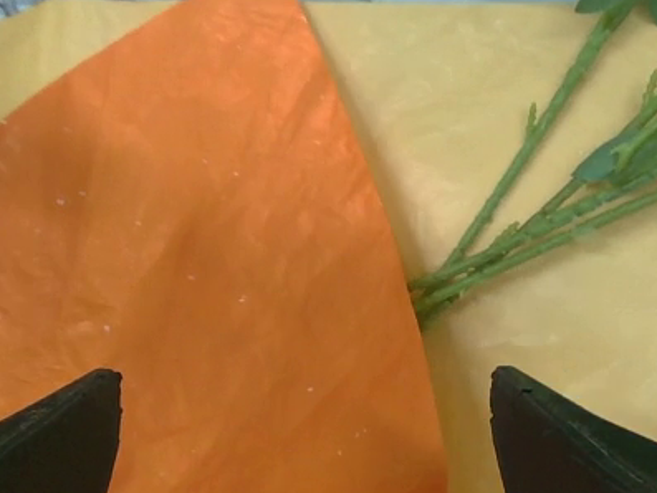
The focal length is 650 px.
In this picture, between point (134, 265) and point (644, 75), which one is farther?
point (134, 265)

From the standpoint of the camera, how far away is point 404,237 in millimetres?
283

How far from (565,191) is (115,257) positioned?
0.683 ft

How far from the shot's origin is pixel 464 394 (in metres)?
0.263

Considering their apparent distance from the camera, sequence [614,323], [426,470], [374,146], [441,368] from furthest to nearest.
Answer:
[374,146], [441,368], [614,323], [426,470]

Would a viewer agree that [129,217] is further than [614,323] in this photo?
Yes

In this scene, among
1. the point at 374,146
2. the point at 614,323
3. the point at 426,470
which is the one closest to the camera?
the point at 426,470

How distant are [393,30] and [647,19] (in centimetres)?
10.4

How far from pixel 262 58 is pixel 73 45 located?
108 millimetres

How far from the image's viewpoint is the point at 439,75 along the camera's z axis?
0.287m

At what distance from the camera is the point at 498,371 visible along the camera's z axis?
0.141 m

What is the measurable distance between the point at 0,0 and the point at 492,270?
34.7 centimetres

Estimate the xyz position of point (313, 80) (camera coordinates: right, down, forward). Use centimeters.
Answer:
(-0.6, -7.1, 28.5)

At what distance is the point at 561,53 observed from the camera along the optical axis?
0.876 feet

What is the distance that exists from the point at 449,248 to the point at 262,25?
0.426ft

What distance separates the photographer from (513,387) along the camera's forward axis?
127 mm

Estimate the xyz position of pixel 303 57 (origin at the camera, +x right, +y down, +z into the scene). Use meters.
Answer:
(-0.011, -0.082, 0.289)

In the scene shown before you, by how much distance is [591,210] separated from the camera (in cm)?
23.8

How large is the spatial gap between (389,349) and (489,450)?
71mm

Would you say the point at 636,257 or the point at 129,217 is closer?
the point at 636,257

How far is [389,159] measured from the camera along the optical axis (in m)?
0.291

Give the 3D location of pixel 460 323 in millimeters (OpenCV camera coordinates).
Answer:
(55, 32, 268)

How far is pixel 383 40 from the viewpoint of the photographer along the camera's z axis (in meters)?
0.300
